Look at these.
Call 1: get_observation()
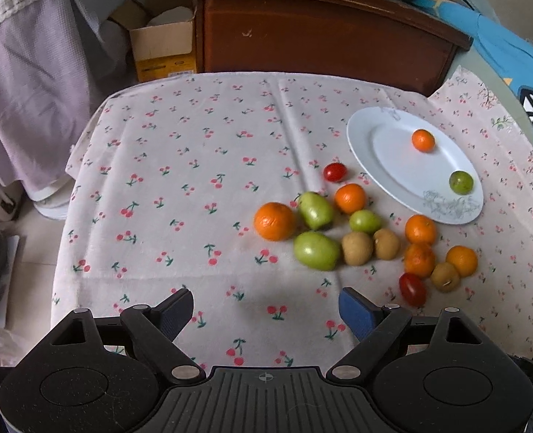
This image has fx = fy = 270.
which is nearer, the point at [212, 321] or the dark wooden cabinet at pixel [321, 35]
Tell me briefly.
The point at [212, 321] is nearer the lens.
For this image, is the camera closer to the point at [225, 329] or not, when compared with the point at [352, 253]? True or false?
true
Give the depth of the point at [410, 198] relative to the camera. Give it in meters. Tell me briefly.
0.257 meters from the camera.
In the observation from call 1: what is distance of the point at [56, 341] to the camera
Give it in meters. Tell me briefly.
That's 0.063 meters.
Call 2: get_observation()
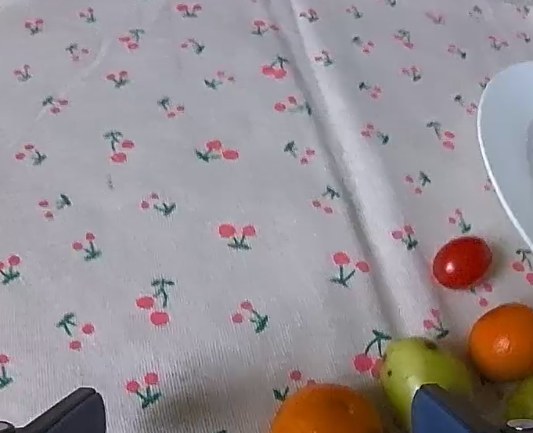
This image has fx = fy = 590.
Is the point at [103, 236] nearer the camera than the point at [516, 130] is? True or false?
true
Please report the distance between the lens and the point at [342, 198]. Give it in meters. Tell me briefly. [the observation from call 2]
Roughly 0.239 meters.
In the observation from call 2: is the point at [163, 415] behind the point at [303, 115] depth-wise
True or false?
false
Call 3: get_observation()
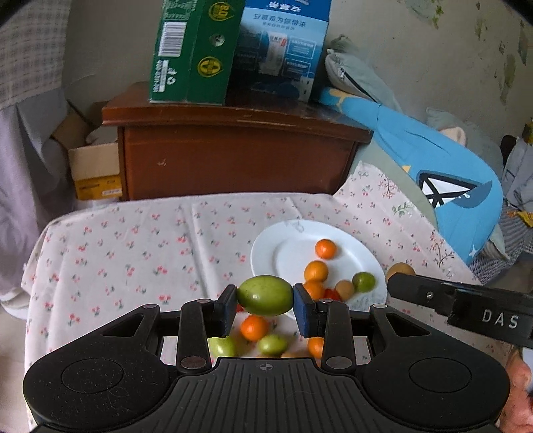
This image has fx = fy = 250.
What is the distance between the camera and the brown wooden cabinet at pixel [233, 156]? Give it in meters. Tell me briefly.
0.405 meters or so.
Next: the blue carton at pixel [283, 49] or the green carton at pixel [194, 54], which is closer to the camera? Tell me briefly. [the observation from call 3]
The green carton, by the look of it.
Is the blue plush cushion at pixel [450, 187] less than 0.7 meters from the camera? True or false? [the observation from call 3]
true
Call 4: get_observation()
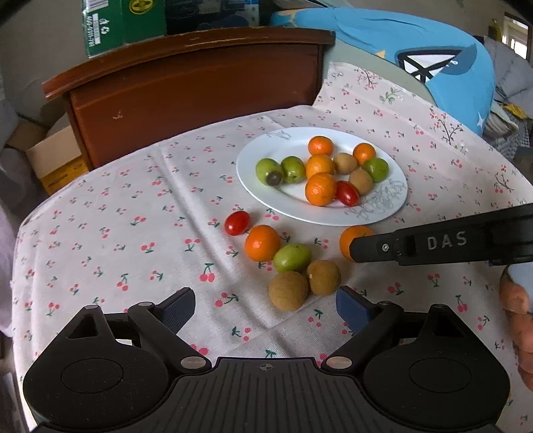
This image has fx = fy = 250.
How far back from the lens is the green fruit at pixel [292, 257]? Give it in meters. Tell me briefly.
Maybe 0.182 meters.
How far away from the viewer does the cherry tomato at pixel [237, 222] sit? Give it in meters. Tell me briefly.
0.216 meters, roughly.
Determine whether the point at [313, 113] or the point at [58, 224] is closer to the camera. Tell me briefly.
The point at [58, 224] is the nearer one.
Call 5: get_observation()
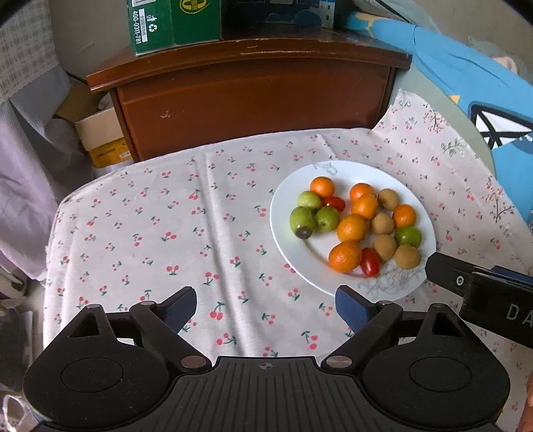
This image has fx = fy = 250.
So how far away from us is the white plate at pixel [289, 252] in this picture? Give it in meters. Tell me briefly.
Around 0.245 meters.
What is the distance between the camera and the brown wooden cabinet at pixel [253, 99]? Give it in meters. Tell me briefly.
That's 0.328 meters.
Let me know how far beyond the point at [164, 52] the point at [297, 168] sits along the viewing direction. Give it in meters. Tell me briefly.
About 0.117 meters.
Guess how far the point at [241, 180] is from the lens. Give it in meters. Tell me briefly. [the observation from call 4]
0.255 meters or so.
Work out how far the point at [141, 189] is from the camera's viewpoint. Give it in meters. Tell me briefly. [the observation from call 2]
That's 0.227 meters.
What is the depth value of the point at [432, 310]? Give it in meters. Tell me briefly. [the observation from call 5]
Its depth is about 0.080 meters.
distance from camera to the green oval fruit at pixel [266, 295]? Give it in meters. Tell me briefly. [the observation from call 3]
Roughly 0.142 meters from the viewpoint.
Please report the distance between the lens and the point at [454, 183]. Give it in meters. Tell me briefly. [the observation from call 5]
The depth is 0.287 meters.
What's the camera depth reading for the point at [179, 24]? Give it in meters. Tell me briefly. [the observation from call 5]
The camera is 0.204 meters from the point at [179, 24].
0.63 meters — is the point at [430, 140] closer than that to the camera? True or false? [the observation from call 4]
true
